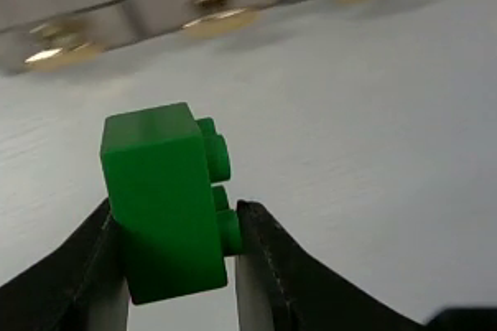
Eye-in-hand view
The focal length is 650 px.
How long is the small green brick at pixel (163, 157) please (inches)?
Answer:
1.6 in
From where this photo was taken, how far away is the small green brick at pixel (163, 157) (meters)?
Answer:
0.122 m
